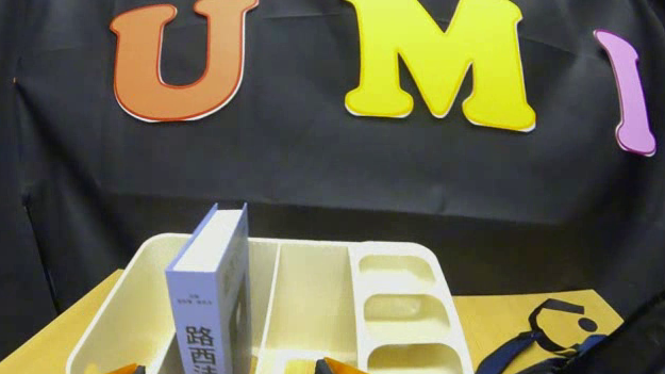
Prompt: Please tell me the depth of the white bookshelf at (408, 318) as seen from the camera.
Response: Looks like 29.9 cm.

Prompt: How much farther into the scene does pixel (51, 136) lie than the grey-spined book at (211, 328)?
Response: Estimated 33.3 cm.

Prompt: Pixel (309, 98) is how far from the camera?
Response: Roughly 54.8 cm.

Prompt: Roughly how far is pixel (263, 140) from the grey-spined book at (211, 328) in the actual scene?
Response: Around 41.2 cm.

